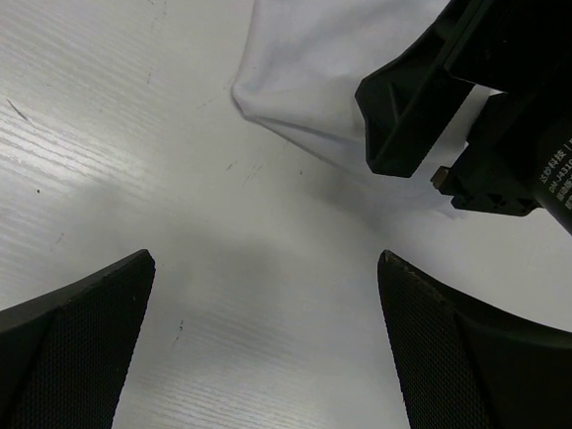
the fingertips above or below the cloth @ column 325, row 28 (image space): below
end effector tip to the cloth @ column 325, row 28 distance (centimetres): 18.7
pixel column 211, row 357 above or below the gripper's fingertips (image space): below
